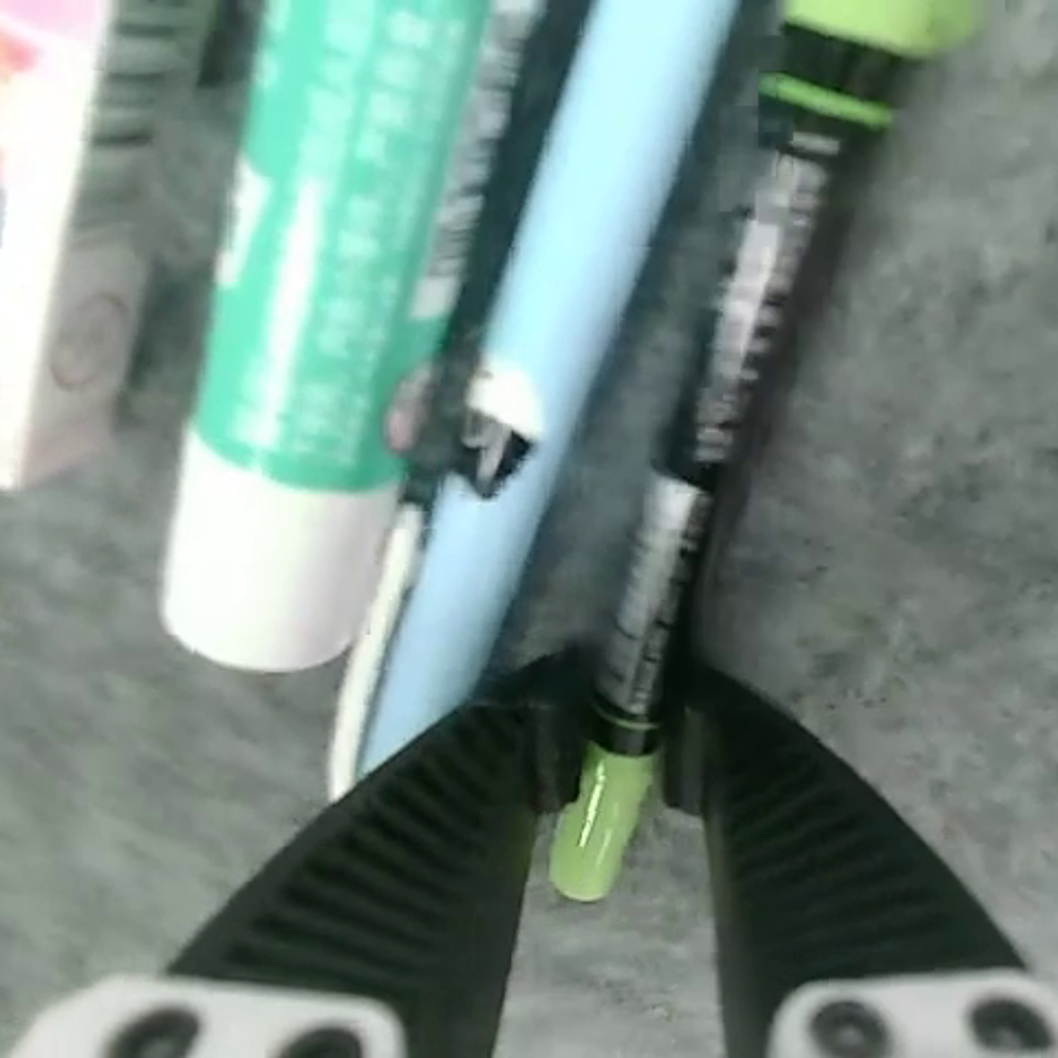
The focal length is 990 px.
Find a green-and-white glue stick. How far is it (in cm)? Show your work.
Location: (325, 289)
Opposite edges: (211, 305), (408, 342)
Apparent size = sqrt((408 - 211)^2 + (342 - 305)^2) = 200 px
Real size: about 1.7 cm
Distance from the camera = focal length * real size / apparent size = 990 * 1.7 / 200 = 8.4 cm
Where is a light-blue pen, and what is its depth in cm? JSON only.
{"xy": [589, 245], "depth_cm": 8.7}
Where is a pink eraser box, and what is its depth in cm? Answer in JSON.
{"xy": [14, 245], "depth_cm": 8.5}
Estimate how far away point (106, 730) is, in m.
0.13
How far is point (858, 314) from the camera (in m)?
0.10
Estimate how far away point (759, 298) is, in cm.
9.1
